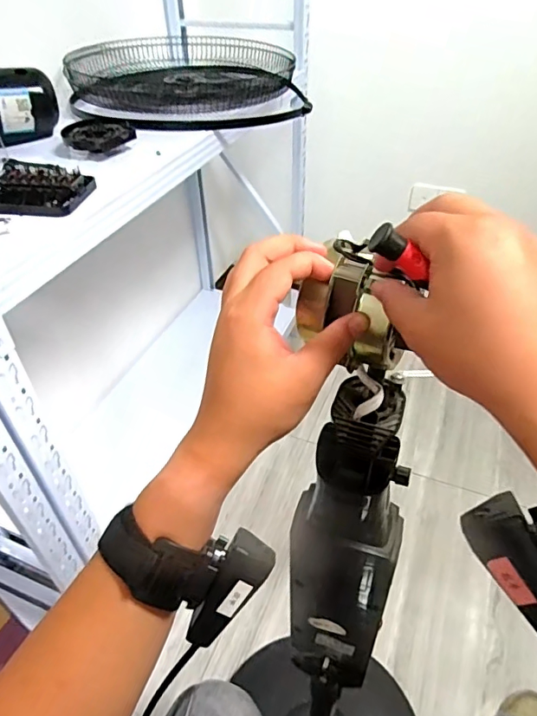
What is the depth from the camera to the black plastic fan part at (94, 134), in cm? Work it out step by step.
Opposite edges: (61, 136), (136, 136)
Physical size parallel to the image plane ≈ 13.4 cm
Apparent size = 136 - 61 = 75 px
Focal length ≈ 490 px
Distance = focal length × physical size / apparent size = 490 × 13.4 / 75 = 87.5 cm
